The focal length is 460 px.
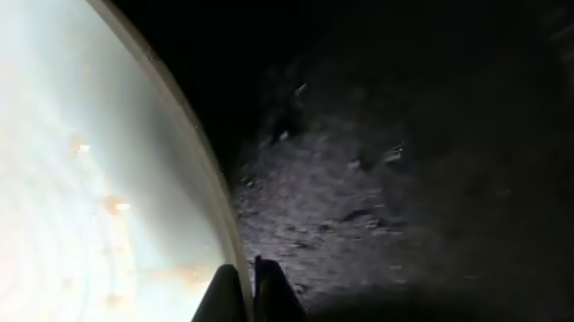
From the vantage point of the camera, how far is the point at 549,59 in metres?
0.139

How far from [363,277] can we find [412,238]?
2.2 cm

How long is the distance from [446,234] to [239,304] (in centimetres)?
10.2

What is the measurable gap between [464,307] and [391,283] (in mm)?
29

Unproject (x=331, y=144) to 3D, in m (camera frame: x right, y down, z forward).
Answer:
(0.013, -0.005, 0.145)

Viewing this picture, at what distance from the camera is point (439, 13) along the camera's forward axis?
13.2 cm

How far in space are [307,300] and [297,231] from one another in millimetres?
28

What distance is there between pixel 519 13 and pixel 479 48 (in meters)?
0.014

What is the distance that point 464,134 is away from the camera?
148 mm

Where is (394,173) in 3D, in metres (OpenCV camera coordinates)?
(0.034, 0.004, 0.151)

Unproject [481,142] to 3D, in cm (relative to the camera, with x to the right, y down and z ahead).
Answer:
(6.0, -0.6, 15.0)

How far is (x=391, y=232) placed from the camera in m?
0.160

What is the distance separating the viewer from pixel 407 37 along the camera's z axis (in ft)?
0.441

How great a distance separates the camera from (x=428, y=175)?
153mm

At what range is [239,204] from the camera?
150 mm

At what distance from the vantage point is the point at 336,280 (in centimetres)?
16.5

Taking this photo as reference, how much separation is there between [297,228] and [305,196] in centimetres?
1.2

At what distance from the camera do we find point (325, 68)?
13.6 centimetres
